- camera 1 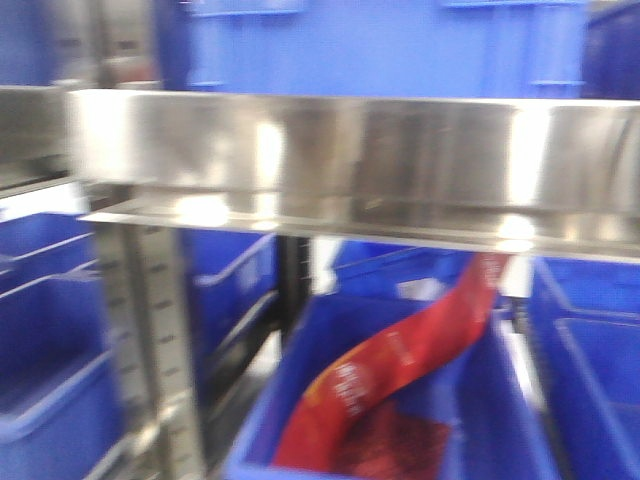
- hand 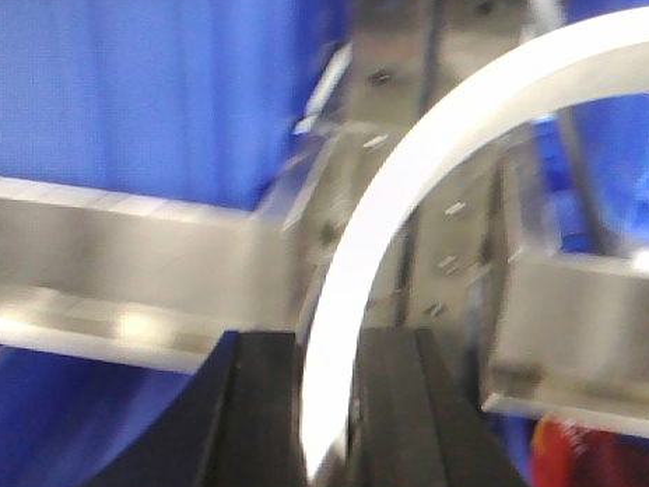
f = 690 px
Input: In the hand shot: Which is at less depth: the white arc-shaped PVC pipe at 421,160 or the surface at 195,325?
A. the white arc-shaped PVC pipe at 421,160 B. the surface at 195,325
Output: A
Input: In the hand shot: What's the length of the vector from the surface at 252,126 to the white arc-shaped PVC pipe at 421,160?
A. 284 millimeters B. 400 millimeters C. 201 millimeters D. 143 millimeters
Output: A
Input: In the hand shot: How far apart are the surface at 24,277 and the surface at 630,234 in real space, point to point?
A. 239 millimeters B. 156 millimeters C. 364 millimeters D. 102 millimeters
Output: C
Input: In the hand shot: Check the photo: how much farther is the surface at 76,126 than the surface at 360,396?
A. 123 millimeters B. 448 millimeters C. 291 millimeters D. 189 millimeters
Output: C
